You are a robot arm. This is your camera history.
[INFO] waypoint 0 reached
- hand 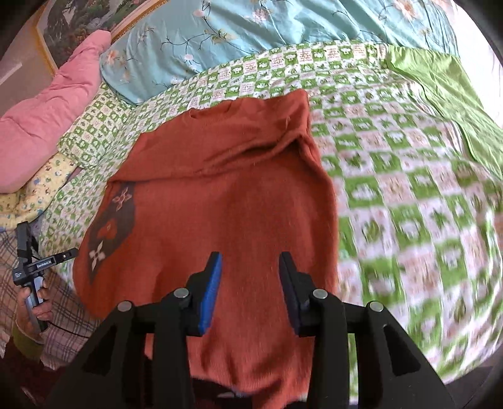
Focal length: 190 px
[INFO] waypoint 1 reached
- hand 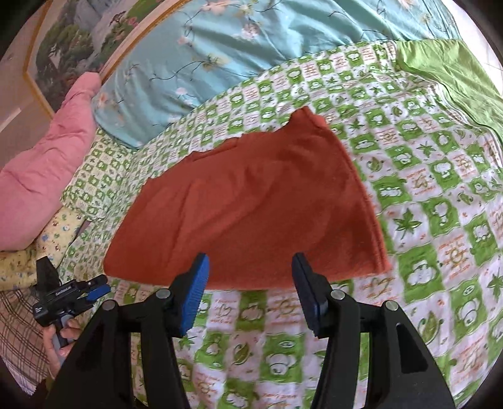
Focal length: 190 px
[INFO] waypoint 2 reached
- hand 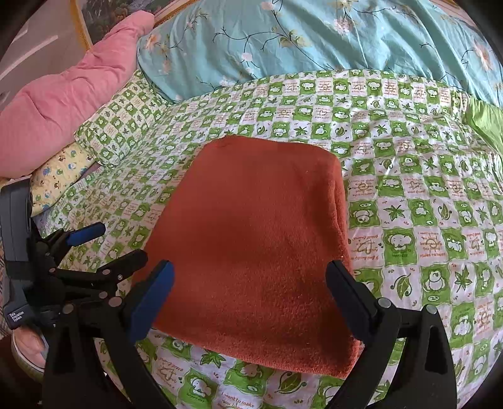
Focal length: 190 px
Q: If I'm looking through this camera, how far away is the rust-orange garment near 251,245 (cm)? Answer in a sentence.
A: Measured from the camera, the rust-orange garment near 251,245 is 17.6 cm away.
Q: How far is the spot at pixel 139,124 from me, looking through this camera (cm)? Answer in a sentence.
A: From the viewpoint of this photo, the spot at pixel 139,124 is 56.7 cm away.
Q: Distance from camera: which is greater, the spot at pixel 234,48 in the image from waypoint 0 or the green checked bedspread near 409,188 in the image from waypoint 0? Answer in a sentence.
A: Between the spot at pixel 234,48 in the image from waypoint 0 and the green checked bedspread near 409,188 in the image from waypoint 0, the object deeper in the scene is the spot at pixel 234,48 in the image from waypoint 0.
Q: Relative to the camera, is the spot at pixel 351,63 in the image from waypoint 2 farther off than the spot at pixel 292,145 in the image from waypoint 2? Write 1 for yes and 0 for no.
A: 1
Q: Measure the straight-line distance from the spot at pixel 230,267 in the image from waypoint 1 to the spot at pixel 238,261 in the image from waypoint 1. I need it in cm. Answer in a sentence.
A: The spot at pixel 230,267 in the image from waypoint 1 and the spot at pixel 238,261 in the image from waypoint 1 sit about 1.1 cm from each other.
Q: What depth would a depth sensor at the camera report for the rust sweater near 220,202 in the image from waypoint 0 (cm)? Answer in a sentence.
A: In camera coordinates, the rust sweater near 220,202 in the image from waypoint 0 has a depth of 23.8 cm.
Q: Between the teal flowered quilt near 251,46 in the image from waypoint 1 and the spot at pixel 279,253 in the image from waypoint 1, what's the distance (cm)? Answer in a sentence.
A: The actual distance between the teal flowered quilt near 251,46 in the image from waypoint 1 and the spot at pixel 279,253 in the image from waypoint 1 is close to 49.0 cm.
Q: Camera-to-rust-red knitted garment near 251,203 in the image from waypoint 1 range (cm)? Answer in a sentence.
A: The rust-red knitted garment near 251,203 in the image from waypoint 1 is at a depth of 24.0 cm.
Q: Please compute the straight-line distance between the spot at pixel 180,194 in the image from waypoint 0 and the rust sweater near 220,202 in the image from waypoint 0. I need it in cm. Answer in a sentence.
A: The distance from the spot at pixel 180,194 in the image from waypoint 0 to the rust sweater near 220,202 in the image from waypoint 0 is 7.4 cm.
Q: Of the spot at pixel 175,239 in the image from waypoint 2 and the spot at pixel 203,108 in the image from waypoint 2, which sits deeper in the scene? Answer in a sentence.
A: Given the spot at pixel 175,239 in the image from waypoint 2 and the spot at pixel 203,108 in the image from waypoint 2, the farther one from the lens is the spot at pixel 203,108 in the image from waypoint 2.
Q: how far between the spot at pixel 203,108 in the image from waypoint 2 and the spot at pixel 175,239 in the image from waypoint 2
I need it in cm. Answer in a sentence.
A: In the real scene, the spot at pixel 203,108 in the image from waypoint 2 and the spot at pixel 175,239 in the image from waypoint 2 are separated by 45.6 cm, point to point.
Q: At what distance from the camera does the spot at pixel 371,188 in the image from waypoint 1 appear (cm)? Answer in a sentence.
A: The distance from the camera to the spot at pixel 371,188 in the image from waypoint 1 is 17.9 cm.
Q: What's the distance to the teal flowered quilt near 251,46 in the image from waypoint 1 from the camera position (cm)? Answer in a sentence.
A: The distance from the camera to the teal flowered quilt near 251,46 in the image from waypoint 1 is 36.7 cm.
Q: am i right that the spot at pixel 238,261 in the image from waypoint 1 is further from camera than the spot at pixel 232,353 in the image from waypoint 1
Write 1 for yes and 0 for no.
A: 1
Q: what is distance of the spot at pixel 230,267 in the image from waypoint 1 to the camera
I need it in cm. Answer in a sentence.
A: The photo places the spot at pixel 230,267 in the image from waypoint 1 at a depth of 19.7 cm.
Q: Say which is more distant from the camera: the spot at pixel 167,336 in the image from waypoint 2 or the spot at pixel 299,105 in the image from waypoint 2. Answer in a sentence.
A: Out of the spot at pixel 167,336 in the image from waypoint 2 and the spot at pixel 299,105 in the image from waypoint 2, the one further from the camera is the spot at pixel 299,105 in the image from waypoint 2.
